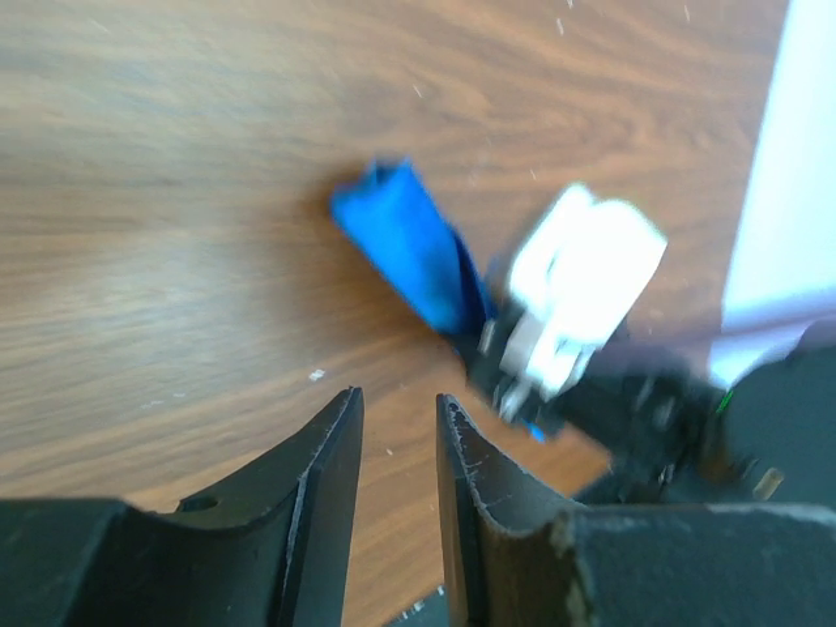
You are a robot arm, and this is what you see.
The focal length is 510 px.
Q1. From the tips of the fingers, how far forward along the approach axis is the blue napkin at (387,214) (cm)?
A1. 12.8cm

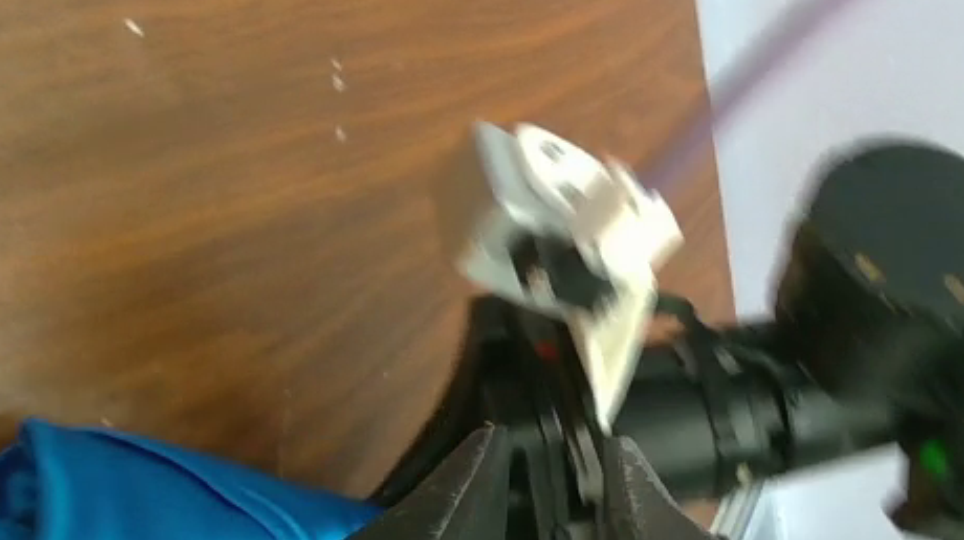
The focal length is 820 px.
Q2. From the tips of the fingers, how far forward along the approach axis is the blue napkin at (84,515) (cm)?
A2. 1.2cm

